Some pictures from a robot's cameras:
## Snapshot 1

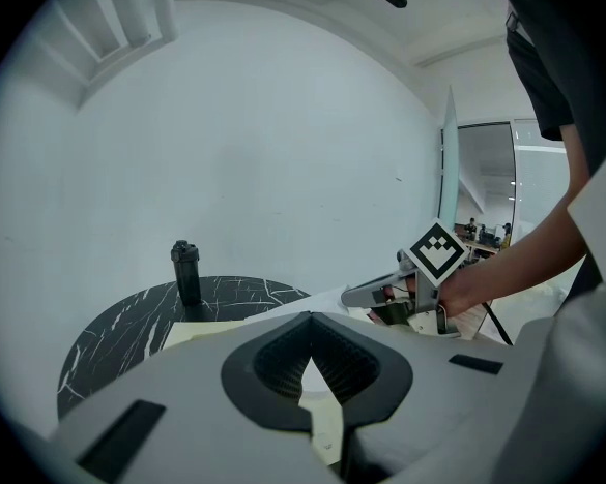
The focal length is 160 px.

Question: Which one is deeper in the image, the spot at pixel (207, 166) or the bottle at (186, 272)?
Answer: The spot at pixel (207, 166).

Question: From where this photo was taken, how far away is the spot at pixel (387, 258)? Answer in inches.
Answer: 54.1 in.

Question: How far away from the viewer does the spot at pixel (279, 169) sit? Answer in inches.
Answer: 32.2 in.

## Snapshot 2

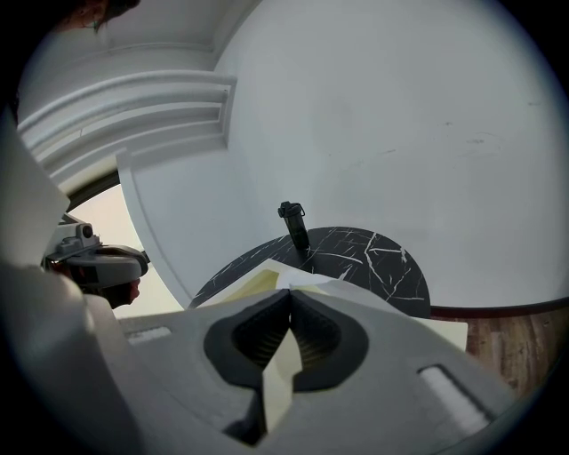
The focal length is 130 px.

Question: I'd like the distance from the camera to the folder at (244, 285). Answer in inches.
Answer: 15.4 in.

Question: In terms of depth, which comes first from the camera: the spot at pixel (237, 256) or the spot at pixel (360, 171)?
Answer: The spot at pixel (360, 171).

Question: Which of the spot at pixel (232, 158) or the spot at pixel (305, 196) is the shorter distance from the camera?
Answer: The spot at pixel (305, 196).

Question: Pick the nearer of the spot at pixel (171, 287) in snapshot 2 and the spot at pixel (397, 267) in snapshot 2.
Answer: The spot at pixel (397, 267) in snapshot 2.

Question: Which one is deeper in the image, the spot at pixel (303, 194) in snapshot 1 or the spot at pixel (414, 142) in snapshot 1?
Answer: The spot at pixel (414, 142) in snapshot 1.

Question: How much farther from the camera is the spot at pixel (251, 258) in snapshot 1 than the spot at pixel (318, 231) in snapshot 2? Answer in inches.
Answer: 5.4 in.

